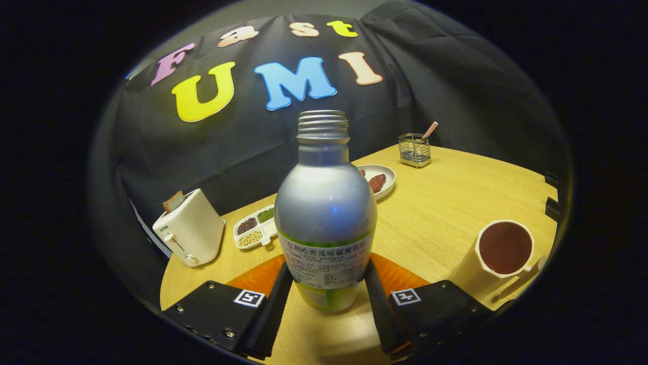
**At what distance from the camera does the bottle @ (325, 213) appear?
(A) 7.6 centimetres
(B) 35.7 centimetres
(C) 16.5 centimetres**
(A) 7.6 centimetres

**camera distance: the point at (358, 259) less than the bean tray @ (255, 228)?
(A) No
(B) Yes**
(B) Yes

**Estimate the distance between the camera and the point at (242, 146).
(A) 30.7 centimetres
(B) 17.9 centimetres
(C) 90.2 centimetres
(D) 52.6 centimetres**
(D) 52.6 centimetres

